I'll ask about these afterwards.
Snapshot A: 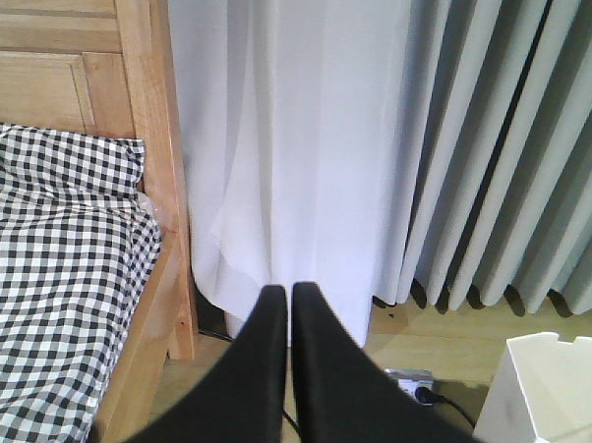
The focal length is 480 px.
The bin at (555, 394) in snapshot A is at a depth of 0.777 m.
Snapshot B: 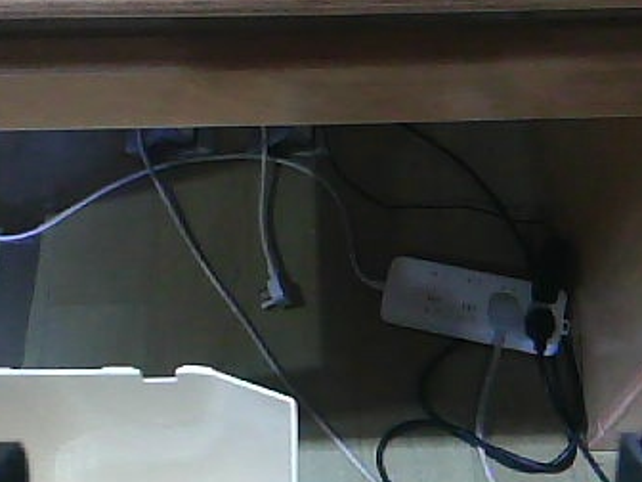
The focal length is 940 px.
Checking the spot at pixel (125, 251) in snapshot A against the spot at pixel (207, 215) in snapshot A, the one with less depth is the spot at pixel (125, 251) in snapshot A.
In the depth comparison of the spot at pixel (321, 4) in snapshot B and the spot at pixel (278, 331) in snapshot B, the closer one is the spot at pixel (321, 4) in snapshot B.
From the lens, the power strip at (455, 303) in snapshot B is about 1.185 m away.
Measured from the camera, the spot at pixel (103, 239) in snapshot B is 1.240 m away.
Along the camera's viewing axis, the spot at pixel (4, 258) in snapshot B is 1.221 m out.
